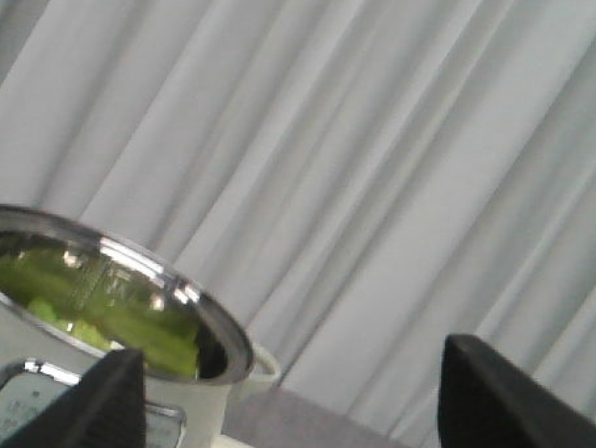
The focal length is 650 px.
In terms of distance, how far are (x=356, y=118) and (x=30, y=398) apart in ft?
1.810

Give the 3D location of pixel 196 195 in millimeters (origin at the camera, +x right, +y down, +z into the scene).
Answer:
(-127, -36, 807)

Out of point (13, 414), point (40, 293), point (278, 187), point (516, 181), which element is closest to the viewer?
point (13, 414)

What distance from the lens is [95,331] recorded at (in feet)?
1.854

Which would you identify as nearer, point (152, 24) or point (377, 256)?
point (152, 24)

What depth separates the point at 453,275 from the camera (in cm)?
89.7

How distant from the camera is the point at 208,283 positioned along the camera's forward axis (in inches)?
32.56

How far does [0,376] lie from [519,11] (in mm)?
719

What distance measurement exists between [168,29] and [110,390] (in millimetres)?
708

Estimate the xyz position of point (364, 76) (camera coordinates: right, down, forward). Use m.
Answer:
(0.083, -0.183, 0.808)

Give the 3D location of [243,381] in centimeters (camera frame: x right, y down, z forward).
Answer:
(-3.9, 11.2, 46.3)

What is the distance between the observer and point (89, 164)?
768mm

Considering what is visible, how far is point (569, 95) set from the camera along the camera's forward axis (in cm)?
85.3

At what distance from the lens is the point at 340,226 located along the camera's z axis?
2.692 ft

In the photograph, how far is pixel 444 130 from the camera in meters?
0.842

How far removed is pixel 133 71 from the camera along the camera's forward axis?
29.89 inches

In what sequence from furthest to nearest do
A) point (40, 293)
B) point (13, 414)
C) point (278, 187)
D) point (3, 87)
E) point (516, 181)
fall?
point (516, 181)
point (278, 187)
point (3, 87)
point (40, 293)
point (13, 414)

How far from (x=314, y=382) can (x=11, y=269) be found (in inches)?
19.02

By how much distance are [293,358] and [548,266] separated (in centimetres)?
38.3

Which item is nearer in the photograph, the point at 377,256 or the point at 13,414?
the point at 13,414

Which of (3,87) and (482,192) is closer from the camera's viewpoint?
(3,87)

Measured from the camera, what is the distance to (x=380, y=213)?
85.1 cm

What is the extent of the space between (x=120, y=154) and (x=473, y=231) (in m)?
0.480
